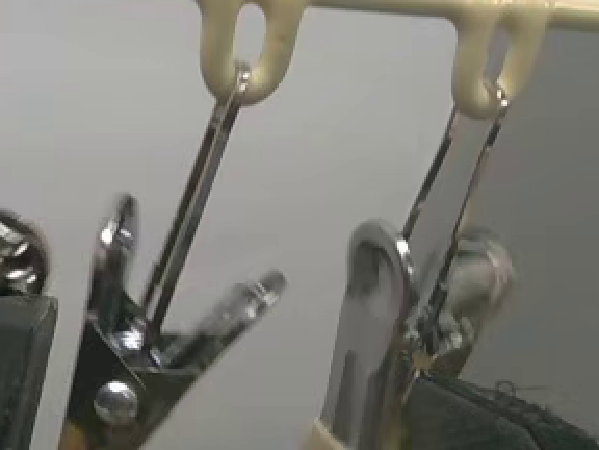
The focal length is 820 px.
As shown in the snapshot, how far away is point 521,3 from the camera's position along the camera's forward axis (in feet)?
0.57

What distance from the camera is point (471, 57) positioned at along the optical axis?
181 mm

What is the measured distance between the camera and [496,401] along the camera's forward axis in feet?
0.29

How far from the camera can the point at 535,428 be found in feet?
0.27

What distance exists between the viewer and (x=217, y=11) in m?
0.16
